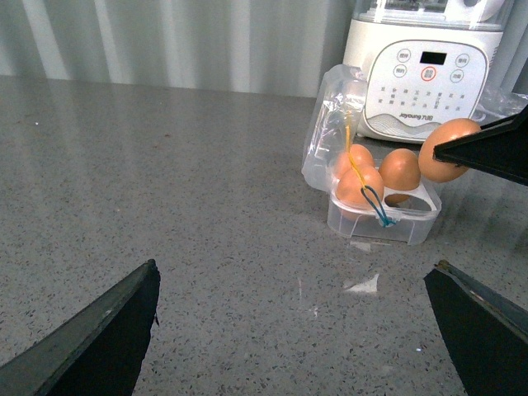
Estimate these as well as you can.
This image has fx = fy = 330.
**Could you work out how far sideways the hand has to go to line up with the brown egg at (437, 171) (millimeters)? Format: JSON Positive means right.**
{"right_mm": 137}

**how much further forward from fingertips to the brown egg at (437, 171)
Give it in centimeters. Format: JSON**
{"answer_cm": 17.2}

